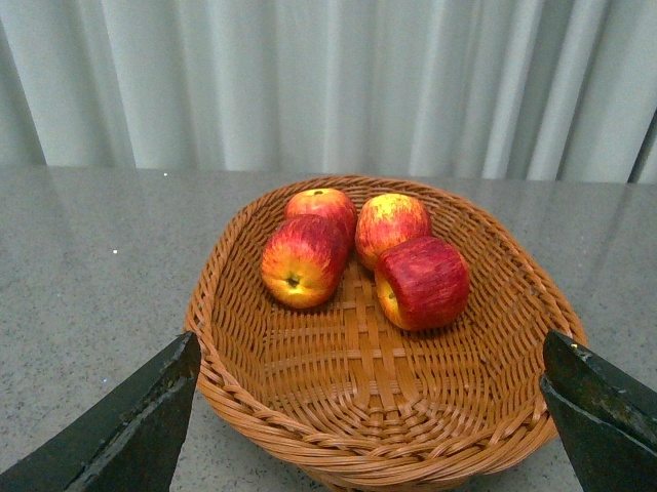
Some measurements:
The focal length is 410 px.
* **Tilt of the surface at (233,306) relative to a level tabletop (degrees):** 63 degrees
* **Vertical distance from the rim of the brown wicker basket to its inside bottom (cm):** 6.0 cm
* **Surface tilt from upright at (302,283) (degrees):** 2 degrees
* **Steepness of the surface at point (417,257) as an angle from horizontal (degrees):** 17 degrees
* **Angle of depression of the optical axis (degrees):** 29 degrees
